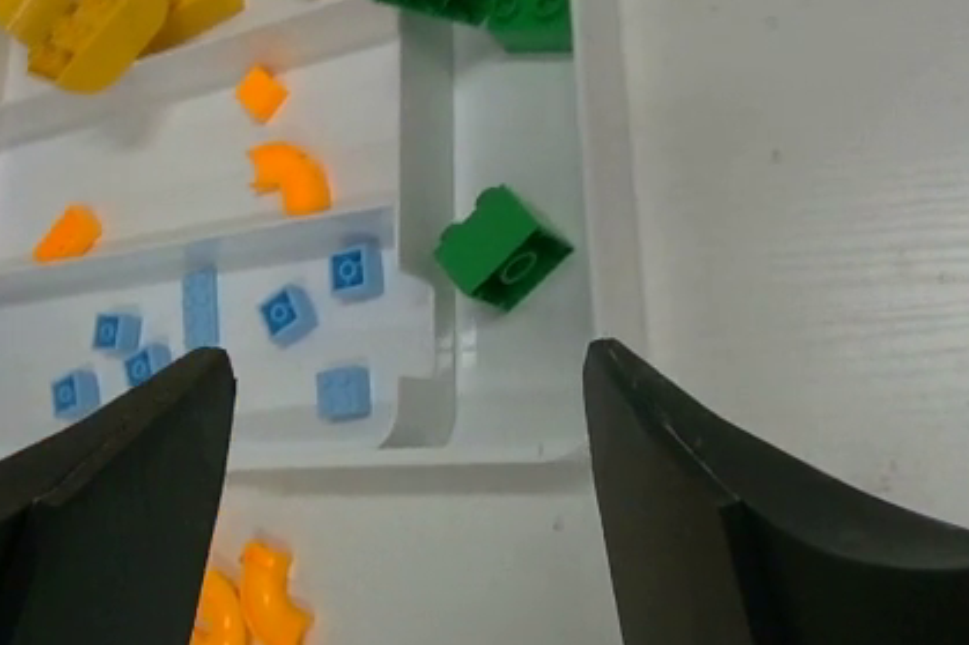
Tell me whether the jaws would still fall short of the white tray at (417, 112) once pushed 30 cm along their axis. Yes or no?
no
